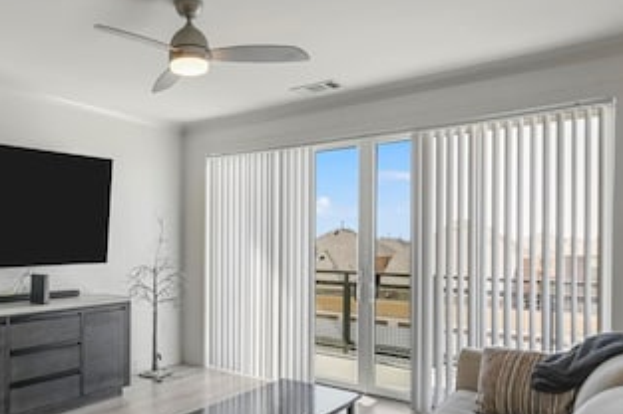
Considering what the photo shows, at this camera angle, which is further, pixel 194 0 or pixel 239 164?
pixel 239 164

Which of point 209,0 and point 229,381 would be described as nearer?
point 209,0

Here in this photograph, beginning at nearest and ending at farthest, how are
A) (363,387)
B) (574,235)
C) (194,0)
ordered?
(194,0)
(574,235)
(363,387)

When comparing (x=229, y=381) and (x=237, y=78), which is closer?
(x=237, y=78)

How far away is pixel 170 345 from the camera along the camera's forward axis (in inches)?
206

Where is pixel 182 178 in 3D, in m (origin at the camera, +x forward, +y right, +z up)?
(5.49, -1.39, 0.30)

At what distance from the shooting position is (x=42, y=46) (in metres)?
3.09

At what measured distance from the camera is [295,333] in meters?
4.80

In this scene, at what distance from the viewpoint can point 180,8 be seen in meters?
2.63

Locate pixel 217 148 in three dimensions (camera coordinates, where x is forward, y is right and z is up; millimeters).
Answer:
(5241, -962, 576)

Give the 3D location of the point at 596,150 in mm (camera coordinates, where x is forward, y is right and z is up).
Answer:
(3788, 1709, 333)

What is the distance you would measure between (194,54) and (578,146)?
259cm

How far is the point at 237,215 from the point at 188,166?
82 cm

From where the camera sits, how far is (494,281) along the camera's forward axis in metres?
3.99

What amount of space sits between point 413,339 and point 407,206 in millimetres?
1021

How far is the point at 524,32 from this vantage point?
345cm

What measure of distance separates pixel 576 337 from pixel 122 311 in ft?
10.5

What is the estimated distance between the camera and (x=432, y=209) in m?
4.22

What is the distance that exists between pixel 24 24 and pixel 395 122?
108 inches

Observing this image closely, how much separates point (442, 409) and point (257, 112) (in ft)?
10.1

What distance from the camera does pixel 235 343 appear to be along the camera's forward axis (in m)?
5.08

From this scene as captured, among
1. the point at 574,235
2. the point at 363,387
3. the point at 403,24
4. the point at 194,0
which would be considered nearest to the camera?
the point at 194,0

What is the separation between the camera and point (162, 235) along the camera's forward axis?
206 inches
